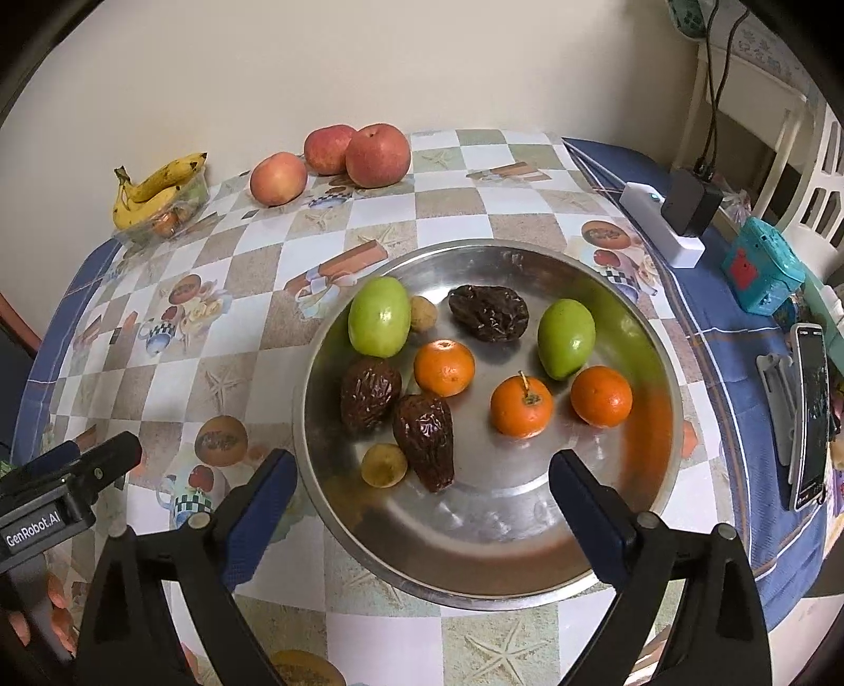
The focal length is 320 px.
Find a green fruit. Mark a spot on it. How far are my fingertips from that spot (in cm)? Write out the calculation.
Where the fingertips would meet: at (423, 452), depth ≈ 12.9 cm
Green fruit: at (379, 315), depth ≈ 18.9 cm
Ahead = object depth − fingertip depth = 18.9 − 12.9 = 6.0 cm
Right of the fingertips ≈ -2.5 cm
Down from the fingertips ≈ -6.4 cm
Distance = √(ahead² + right² + down²) = √(6.0² + (-2.5)² + (-6.4)²) = 9.1 cm
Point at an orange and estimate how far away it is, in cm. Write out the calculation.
Location: (443, 365)
Opposite edges: (416, 356), (472, 378)
Apparent size = √((472 − 416)² + (378 − 356)²) = 60 px
Real size ≈ 3.5 cm
Depth = focal length × real size ÷ apparent size = 320 × 3.5 ÷ 60 = 18.7 cm
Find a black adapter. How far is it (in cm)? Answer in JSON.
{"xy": [678, 208], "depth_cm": 21.5}
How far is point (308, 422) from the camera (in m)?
0.173
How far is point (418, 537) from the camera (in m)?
0.158
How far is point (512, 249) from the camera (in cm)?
22.3
